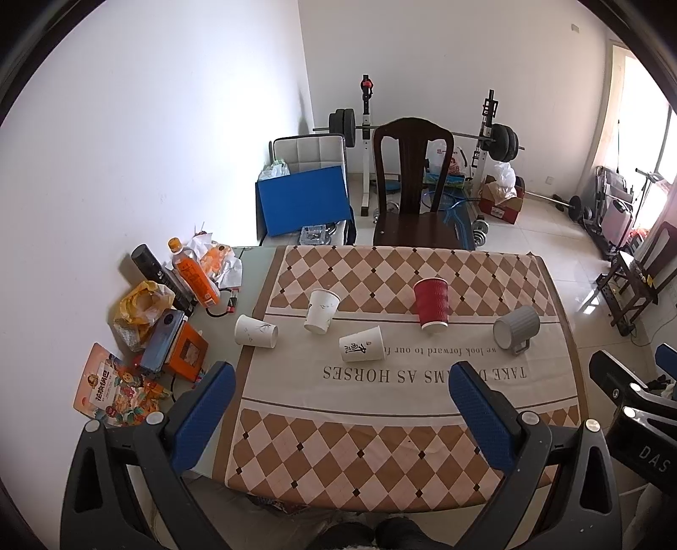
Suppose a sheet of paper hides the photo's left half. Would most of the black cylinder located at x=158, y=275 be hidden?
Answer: yes
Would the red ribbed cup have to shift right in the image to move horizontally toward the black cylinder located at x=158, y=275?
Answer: no
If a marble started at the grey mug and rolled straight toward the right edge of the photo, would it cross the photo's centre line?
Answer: no
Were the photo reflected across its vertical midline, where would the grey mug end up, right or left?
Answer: left
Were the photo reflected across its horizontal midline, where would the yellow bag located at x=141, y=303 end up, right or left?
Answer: left
